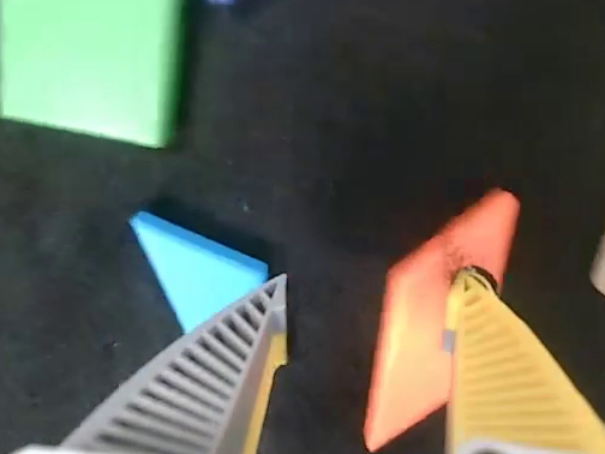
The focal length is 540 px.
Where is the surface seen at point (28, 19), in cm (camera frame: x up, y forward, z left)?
(4.1, 10.9, 5.4)

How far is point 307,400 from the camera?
0.152 m

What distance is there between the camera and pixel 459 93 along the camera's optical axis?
12.1cm

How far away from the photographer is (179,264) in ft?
0.422

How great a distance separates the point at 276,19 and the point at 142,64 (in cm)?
3.0

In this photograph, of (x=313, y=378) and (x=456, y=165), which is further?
(x=313, y=378)

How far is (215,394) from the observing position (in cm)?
9.2

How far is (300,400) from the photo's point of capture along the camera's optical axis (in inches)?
5.98

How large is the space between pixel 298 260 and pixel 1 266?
0.073 metres

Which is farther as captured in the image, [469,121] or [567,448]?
[469,121]

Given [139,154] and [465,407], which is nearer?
[465,407]

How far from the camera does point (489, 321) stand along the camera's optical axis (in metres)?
0.106

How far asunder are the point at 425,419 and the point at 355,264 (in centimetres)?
5.3

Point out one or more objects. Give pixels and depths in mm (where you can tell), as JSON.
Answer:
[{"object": "green square", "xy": [87, 45], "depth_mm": 110}, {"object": "orange parallelogram", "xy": [425, 330]}, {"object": "light blue triangle", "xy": [195, 272], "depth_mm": 129}]

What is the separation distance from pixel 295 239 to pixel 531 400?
0.065m

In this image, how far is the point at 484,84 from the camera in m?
0.120

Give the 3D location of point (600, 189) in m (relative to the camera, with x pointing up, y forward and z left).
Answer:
(0.009, 0.129, -0.071)

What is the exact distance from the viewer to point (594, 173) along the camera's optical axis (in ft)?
0.419
